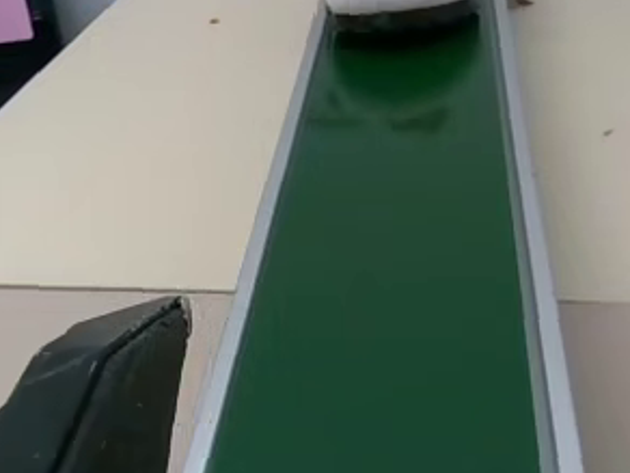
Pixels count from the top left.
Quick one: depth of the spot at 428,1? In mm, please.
390 millimetres
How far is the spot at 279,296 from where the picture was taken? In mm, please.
253 millimetres
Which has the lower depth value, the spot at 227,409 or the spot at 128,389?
the spot at 128,389
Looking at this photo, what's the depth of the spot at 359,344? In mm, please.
231 millimetres
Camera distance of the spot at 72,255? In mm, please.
410 millimetres
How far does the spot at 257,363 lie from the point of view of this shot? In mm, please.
231 millimetres
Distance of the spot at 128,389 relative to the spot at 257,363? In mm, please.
150 millimetres
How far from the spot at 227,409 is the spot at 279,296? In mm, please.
46 millimetres
